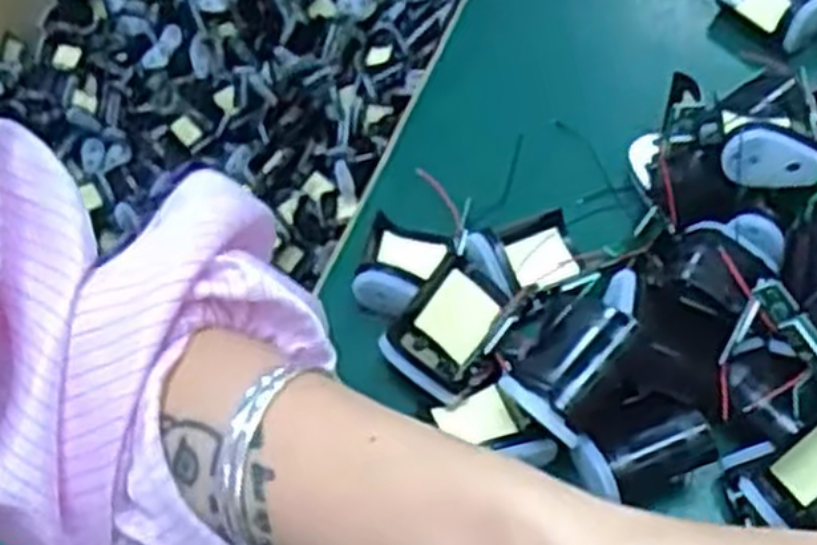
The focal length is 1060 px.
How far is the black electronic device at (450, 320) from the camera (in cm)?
37.0
